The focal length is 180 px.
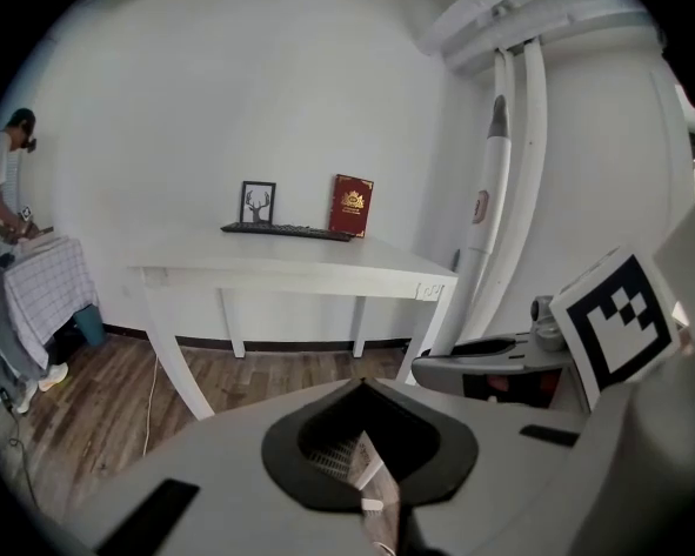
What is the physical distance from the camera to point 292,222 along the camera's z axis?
31.70 inches

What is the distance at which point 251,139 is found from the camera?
2.066 ft

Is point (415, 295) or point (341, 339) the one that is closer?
point (415, 295)

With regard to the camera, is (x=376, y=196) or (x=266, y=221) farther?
(x=376, y=196)

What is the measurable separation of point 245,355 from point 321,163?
3.693 feet

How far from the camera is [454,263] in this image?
108.0cm

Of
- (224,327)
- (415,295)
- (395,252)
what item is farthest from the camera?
(224,327)

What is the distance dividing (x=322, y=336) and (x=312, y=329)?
86mm

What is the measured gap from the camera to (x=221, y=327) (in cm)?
89.5

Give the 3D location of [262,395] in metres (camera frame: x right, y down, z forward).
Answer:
(-0.429, 0.576, 0.735)

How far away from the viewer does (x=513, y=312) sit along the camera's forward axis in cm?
65.5

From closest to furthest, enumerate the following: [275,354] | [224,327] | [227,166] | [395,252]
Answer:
[395,252] < [227,166] < [224,327] < [275,354]

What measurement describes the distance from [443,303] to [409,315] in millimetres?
757

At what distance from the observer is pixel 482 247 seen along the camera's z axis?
0.376 feet

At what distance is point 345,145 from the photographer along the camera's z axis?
0.72 m

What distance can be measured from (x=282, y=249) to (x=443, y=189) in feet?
3.22

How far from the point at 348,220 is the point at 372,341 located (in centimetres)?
79.5

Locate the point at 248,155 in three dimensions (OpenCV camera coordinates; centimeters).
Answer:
(-44.0, -54.3, 65.5)

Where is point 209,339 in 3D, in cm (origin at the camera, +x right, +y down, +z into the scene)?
(-84.0, 35.8, 90.0)

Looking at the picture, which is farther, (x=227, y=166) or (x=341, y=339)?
(x=341, y=339)

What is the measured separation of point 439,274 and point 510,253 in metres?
0.45

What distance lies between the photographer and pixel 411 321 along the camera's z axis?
3.819ft

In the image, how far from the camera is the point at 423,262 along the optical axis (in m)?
0.50
